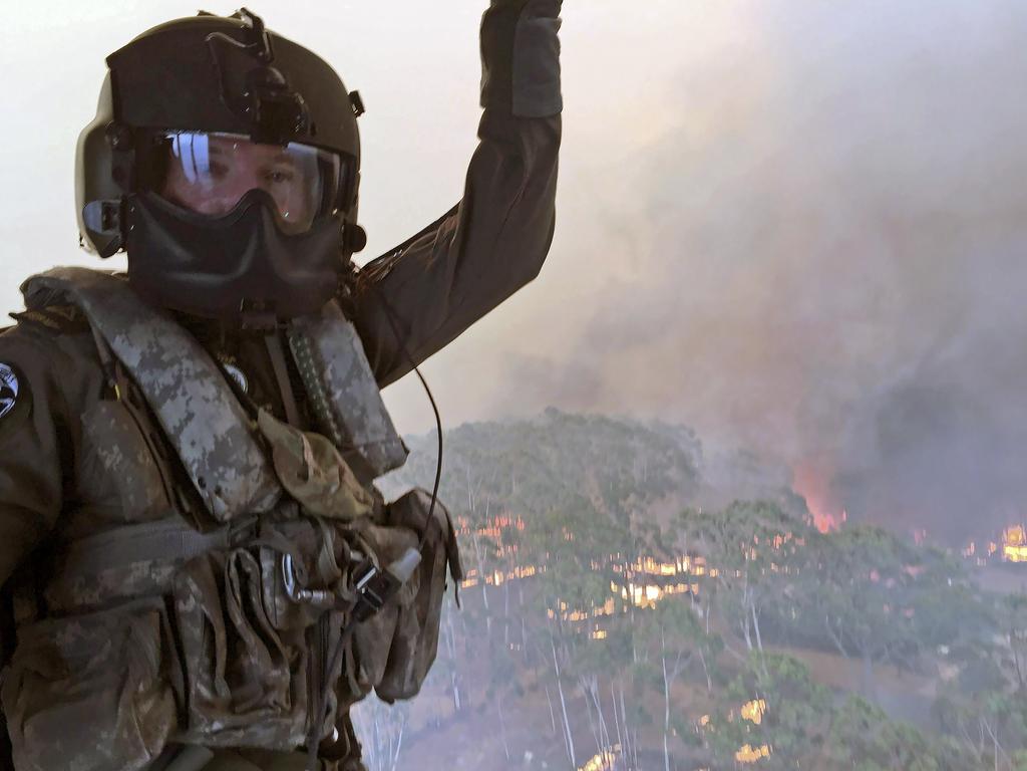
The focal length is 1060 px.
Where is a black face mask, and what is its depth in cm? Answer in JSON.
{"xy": [232, 260], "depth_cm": 100.0}
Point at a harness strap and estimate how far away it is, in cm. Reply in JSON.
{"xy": [152, 544], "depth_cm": 96.1}
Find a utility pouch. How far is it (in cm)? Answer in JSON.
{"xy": [420, 595], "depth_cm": 111.8}
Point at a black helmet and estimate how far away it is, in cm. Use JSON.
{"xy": [189, 155], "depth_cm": 101.7}
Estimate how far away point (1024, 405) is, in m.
1.506
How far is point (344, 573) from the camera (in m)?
0.992
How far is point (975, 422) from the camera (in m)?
1.527
